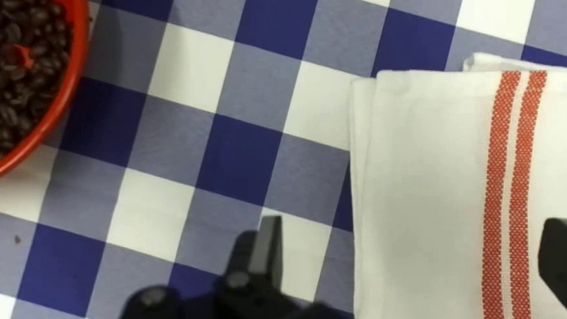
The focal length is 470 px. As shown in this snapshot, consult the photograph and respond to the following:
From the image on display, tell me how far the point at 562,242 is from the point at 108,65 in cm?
24.5

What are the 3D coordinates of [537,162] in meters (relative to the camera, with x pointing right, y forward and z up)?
(0.136, 0.243, -0.001)

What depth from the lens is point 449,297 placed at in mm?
243

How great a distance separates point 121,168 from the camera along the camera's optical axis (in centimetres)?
27.3

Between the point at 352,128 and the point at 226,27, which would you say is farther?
the point at 226,27

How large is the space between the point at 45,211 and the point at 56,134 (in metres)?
0.044

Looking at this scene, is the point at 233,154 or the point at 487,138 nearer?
the point at 487,138

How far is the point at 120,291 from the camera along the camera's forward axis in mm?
268

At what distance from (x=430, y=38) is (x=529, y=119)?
71 millimetres

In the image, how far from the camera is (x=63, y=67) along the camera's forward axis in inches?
10.44

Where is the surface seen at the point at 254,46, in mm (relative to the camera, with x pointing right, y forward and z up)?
(-16, 273, 64)

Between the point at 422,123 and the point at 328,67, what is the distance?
63 mm

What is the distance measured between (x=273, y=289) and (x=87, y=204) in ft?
0.634

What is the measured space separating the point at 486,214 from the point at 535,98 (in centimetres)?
6.7

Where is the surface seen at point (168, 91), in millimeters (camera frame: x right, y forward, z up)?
(-64, 275, 38)

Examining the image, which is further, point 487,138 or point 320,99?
point 320,99

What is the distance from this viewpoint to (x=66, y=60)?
264mm

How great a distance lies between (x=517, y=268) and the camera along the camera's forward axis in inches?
9.42

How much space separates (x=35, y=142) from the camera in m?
0.221

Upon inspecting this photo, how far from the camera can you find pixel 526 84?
0.239 meters

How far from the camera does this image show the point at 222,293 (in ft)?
0.364
